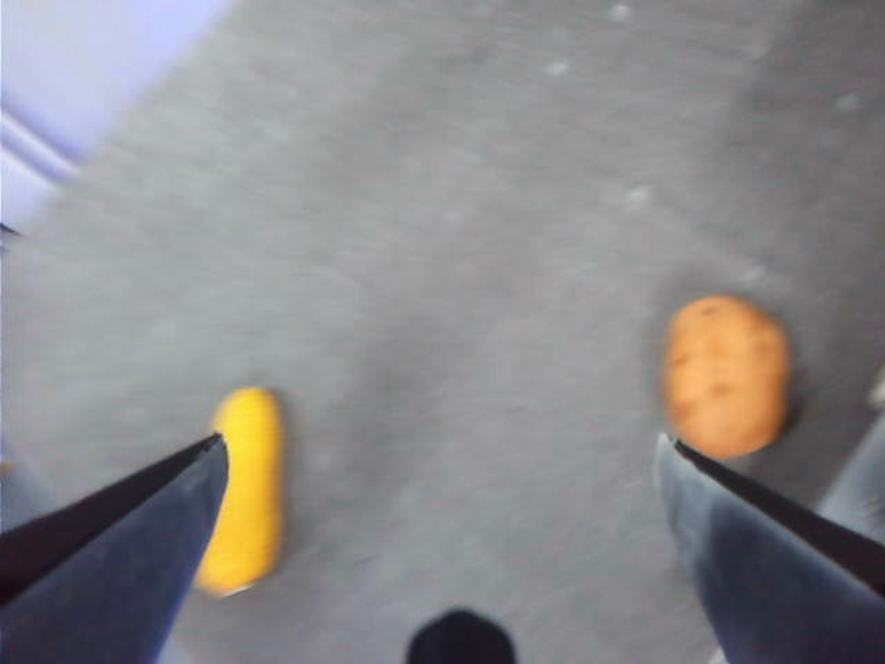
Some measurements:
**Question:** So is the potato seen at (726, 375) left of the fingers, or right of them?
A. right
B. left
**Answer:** A

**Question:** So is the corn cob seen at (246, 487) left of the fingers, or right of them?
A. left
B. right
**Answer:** A

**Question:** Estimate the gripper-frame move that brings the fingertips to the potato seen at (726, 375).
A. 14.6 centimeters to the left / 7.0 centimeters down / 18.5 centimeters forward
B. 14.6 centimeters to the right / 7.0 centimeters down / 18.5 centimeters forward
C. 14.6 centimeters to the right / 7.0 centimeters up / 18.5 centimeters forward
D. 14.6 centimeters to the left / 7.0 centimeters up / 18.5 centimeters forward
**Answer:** B

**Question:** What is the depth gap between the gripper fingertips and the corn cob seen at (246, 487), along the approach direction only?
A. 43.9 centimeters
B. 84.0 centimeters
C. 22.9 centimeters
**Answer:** C

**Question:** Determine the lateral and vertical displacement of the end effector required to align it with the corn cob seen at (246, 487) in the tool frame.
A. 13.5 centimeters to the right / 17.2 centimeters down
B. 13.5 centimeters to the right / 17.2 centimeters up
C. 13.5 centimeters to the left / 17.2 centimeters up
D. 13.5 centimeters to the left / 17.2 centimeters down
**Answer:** D

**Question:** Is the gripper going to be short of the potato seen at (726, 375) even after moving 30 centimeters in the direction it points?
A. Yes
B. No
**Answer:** B

